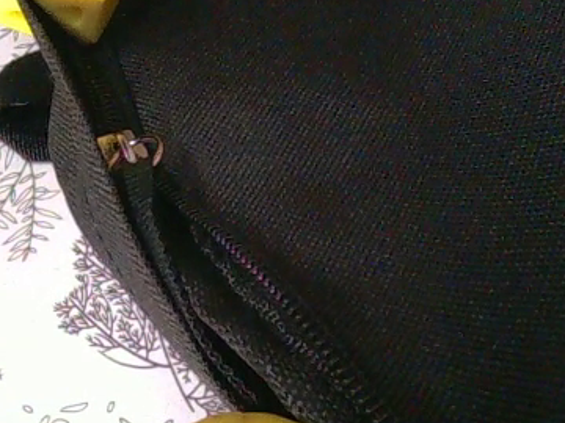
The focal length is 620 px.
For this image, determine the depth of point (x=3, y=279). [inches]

Around 6.5 in

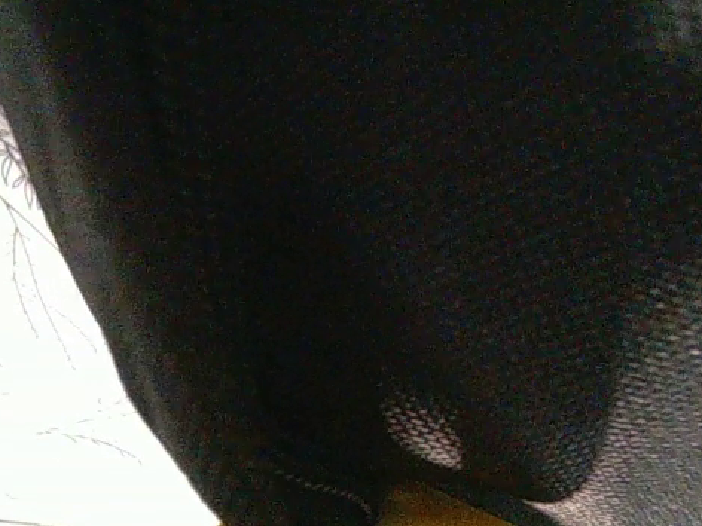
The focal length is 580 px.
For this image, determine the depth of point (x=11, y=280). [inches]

Around 5.9 in

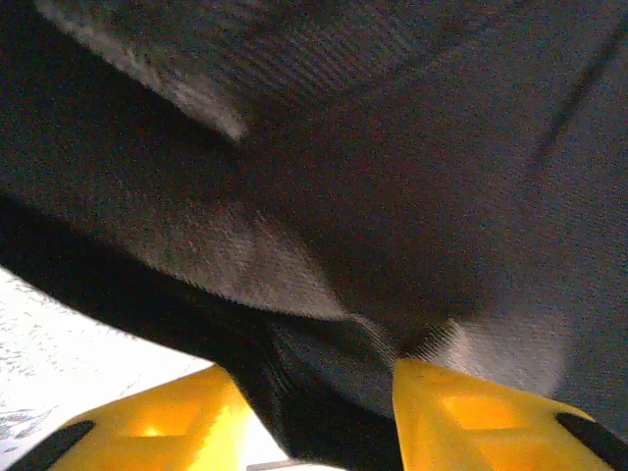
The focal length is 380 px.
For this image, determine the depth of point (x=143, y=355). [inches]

Around 8.2 in

